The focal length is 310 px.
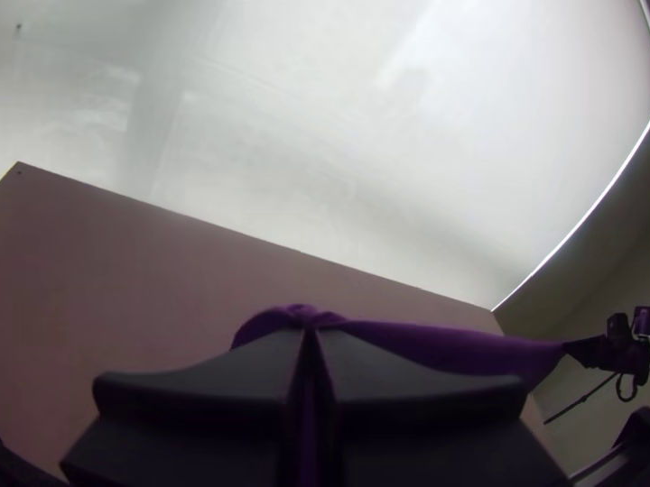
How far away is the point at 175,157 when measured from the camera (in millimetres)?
494

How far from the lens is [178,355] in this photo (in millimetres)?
287

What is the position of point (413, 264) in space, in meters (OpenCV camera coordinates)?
(0.242, 0.057, 0.821)

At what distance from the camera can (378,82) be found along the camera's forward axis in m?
0.489

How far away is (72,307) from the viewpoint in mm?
243

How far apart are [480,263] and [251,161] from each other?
756 mm

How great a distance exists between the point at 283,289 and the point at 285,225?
0.221 meters

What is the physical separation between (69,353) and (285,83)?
0.481 m

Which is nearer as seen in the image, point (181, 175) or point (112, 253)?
point (112, 253)

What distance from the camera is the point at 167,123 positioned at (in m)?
0.450

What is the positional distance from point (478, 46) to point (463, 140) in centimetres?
21.1

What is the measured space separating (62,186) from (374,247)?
2.159 ft

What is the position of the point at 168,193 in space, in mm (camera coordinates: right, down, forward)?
(-295, -97, 532)

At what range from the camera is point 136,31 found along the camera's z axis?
0.332 meters

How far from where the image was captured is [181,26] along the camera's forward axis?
352mm

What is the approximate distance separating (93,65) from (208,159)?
280mm

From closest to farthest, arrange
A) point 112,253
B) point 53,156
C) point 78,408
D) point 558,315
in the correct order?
1. point 78,408
2. point 112,253
3. point 53,156
4. point 558,315

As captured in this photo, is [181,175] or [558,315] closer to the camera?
[181,175]

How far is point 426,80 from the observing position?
1.642 ft

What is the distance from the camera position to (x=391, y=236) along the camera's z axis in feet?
2.417

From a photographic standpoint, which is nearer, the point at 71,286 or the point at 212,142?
the point at 71,286

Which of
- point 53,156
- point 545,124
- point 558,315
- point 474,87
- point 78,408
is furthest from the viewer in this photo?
point 558,315

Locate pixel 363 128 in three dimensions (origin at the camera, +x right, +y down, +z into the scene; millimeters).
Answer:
(72, -211, 543)
